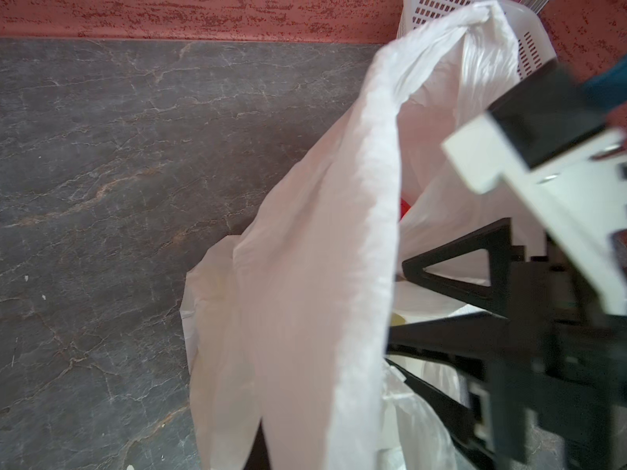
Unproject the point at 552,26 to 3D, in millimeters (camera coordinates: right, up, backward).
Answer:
(506, 419, -613)

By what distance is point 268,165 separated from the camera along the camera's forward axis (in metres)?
0.386

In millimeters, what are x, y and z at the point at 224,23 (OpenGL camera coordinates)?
(-163, 361, -463)

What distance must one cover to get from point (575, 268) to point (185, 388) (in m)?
0.307

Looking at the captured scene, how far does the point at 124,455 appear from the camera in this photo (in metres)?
0.058

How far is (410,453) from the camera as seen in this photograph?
8.7 cm

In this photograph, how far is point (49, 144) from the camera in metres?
0.313

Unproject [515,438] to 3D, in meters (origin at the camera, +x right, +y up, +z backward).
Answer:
(0.072, -0.069, -0.103)

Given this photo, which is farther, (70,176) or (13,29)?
(13,29)

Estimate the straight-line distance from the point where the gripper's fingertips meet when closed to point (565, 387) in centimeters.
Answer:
9.7

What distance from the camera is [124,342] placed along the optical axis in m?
0.258

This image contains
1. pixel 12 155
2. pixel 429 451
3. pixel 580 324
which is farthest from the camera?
pixel 12 155

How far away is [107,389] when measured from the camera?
9.45 inches

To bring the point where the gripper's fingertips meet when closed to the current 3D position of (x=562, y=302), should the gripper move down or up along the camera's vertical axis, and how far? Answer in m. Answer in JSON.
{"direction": "up", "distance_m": 0.024}

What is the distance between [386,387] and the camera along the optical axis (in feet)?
0.328

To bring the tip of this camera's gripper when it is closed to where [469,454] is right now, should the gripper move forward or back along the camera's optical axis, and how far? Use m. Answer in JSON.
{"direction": "back", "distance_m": 0.031}

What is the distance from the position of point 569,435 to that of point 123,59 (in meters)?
0.592

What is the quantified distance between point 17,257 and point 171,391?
0.334 meters

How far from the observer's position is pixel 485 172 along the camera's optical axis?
12.1cm

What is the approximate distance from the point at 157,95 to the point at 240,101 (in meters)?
0.126

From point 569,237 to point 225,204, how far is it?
0.322 metres

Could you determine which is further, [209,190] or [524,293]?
[209,190]

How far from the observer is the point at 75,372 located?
0.779 ft

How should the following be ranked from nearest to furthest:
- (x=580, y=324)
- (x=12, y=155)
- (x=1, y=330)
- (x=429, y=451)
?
(x=429, y=451), (x=580, y=324), (x=1, y=330), (x=12, y=155)

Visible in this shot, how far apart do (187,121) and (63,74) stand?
194mm

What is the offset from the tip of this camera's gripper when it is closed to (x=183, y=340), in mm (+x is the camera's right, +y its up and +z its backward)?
(-132, -57, -179)

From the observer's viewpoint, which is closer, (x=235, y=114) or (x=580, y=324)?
(x=580, y=324)
